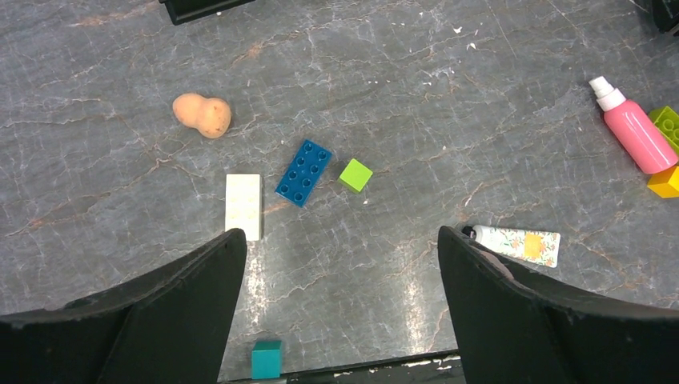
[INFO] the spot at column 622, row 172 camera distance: 399 mm
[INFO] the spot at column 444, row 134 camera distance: 380 mm
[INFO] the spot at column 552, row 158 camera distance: 391 mm
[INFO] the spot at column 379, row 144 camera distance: 371 mm
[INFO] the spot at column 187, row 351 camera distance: 92 mm
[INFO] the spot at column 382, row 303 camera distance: 352 mm
